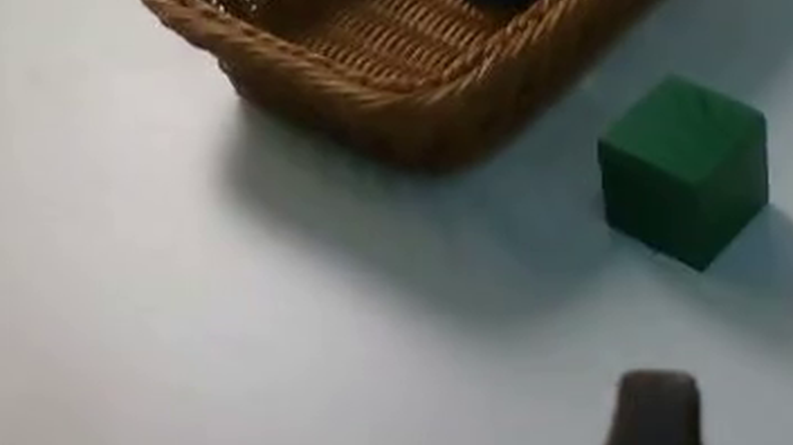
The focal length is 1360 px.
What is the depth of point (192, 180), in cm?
62.5
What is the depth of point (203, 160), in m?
0.64
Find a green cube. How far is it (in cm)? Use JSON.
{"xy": [684, 158], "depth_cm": 53.5}
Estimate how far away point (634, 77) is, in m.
0.66
